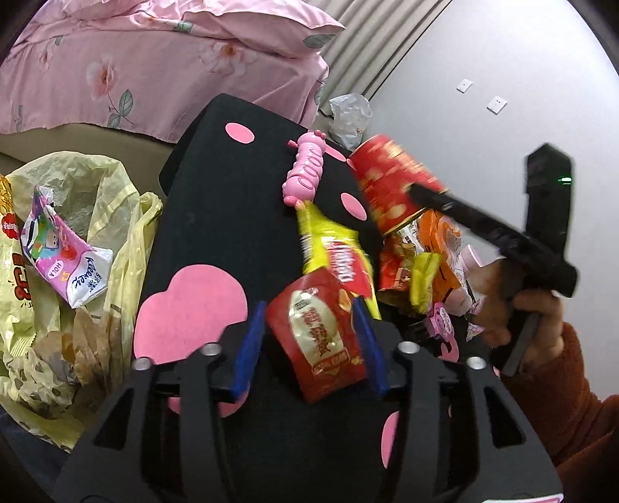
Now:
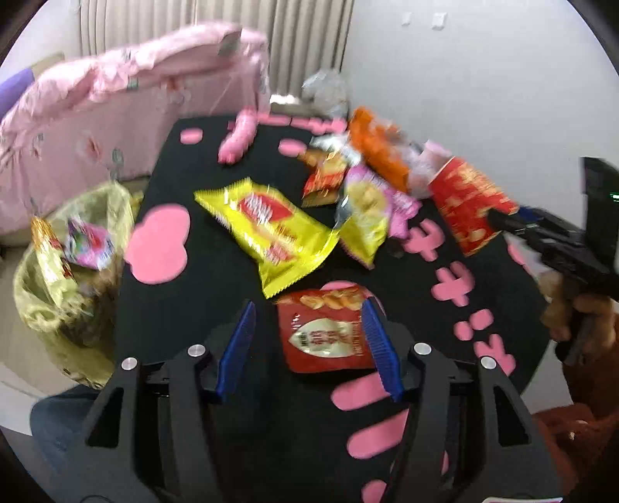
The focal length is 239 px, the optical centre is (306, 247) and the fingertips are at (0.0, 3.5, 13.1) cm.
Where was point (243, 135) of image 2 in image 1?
[317, 173]
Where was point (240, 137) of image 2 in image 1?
[314, 176]
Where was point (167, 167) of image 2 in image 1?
[205, 168]
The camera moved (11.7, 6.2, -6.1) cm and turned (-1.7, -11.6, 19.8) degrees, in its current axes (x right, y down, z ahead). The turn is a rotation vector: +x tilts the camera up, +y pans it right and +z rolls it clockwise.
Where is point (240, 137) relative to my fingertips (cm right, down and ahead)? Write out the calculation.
In image 1: (314, 176)
Lens distortion: too large to triangulate
Depth by eye ~ 29.2 cm
Right of the camera ~ -9.0 cm
Down from the camera ~ -15.0 cm
Offset = (right, down, depth) - fingertips = (-9.0, -15.0, 29.2) - (0.0, 3.5, 13.1) = (-9.0, -18.5, 16.1) cm
Between the fingers? no
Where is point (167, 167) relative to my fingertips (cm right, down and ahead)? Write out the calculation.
In image 1: (205, 168)
Lens distortion: too large to triangulate
Depth by eye ~ 25.9 cm
Right of the camera ~ -18.1 cm
Down from the camera ~ -10.4 cm
Offset = (right, down, depth) - fingertips = (-18.1, -10.4, 25.9) - (0.0, 3.5, 13.1) = (-18.1, -13.9, 12.8) cm
Between the fingers? no
